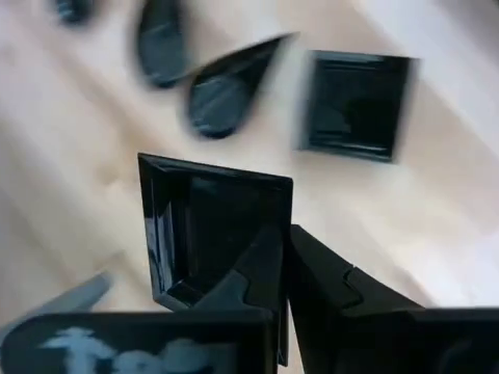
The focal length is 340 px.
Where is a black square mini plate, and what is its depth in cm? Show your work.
Pixel: (359, 82)
Edge pixels: (348, 155), (364, 54)
Size in the image = √((364 - 348)² + (155 - 54)²) = 102 px
Physical size ≈ 6.1 cm
Depth = focal length × physical size / size in the image = 340 × 6.1 / 102 = 20.3 cm
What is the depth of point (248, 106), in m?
0.227
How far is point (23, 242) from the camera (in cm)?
33.3
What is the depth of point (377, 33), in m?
0.208
